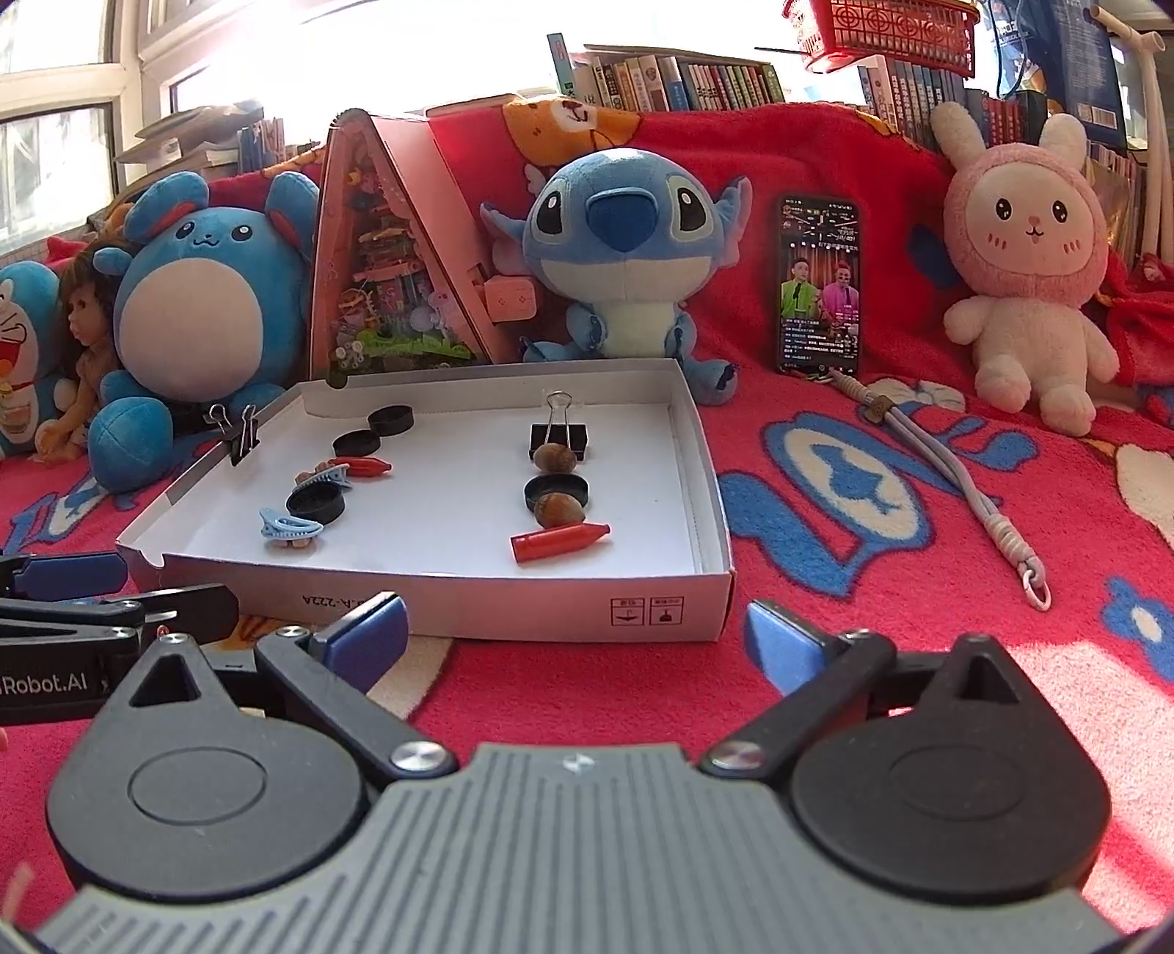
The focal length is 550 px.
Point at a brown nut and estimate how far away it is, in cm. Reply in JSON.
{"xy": [556, 508], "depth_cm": 25.7}
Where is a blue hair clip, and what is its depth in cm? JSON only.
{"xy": [283, 528], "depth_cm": 25.5}
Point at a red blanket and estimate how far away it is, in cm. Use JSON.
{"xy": [845, 528], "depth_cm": 25.1}
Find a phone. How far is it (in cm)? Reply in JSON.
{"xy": [817, 289], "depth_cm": 42.6}
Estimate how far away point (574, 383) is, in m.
0.38
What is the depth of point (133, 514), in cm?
29.0
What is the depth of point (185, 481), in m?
0.27
